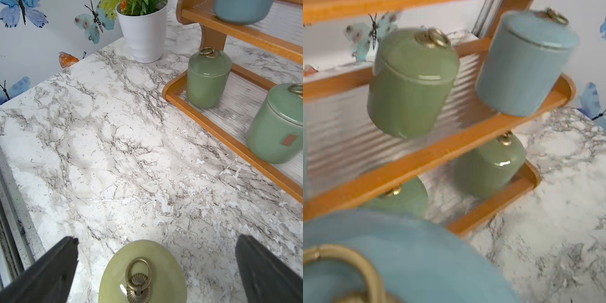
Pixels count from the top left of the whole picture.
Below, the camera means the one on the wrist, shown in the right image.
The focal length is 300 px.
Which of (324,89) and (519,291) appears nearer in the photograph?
(324,89)

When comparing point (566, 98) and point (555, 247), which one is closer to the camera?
point (566, 98)

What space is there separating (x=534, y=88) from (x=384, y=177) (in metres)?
0.197

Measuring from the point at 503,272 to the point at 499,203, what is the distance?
87 mm

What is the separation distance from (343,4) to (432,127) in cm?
16.5

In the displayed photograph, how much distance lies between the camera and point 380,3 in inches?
6.63

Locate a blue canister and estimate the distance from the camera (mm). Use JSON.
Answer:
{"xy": [368, 301], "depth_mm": 56}

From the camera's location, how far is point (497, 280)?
76 millimetres

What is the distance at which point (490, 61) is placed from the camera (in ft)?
1.195

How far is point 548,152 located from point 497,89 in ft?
0.979

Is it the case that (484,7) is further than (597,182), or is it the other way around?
(484,7)

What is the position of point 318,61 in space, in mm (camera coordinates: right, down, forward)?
(-256, -161, 514)

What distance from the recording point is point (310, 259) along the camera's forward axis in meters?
0.061

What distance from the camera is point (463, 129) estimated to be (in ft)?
1.109

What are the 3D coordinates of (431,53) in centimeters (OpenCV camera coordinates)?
(-2.0, -7.8, 25.5)

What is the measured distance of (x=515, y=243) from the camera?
47.3cm

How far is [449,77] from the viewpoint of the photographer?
0.261 m

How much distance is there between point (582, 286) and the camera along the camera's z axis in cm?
47.6
